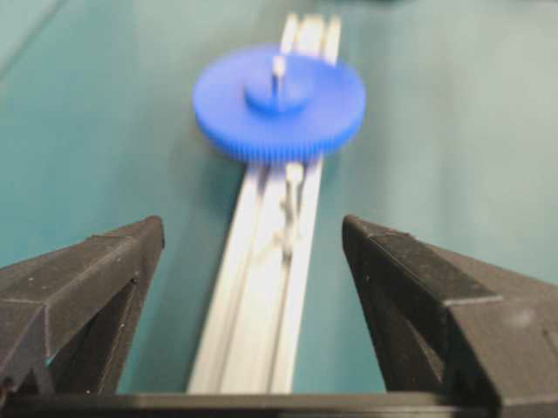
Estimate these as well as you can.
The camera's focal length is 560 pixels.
[request] which of the spot at pixel (x=425, y=317) and the spot at pixel (x=355, y=274) does the camera see from farther away
(A) the spot at pixel (x=425, y=317)
(B) the spot at pixel (x=355, y=274)
[reply] B
[request] So which is further, the spot at pixel (x=556, y=326) or the spot at pixel (x=547, y=57)?
(A) the spot at pixel (x=556, y=326)
(B) the spot at pixel (x=547, y=57)
[reply] B
[request] closest to cam between the spot at pixel (x=74, y=246) and the spot at pixel (x=347, y=384)?
(A) the spot at pixel (x=347, y=384)
(B) the spot at pixel (x=74, y=246)
[reply] B
[request] Let me know whether the spot at pixel (x=540, y=36) is farther from the camera than 61 inches.
(A) Yes
(B) No
[reply] B
[request] Q: distance between the spot at pixel (x=556, y=326) and the spot at pixel (x=425, y=317)?
(A) 0.2 inches
(B) 0.3 inches
(C) 0.5 inches
(D) 0.9 inches
[reply] D
[request] Please estimate how far the spot at pixel (x=547, y=57) lies from the spot at pixel (x=355, y=274).
(A) 94.6 inches
(B) 24.3 inches
(C) 47.9 inches
[reply] B
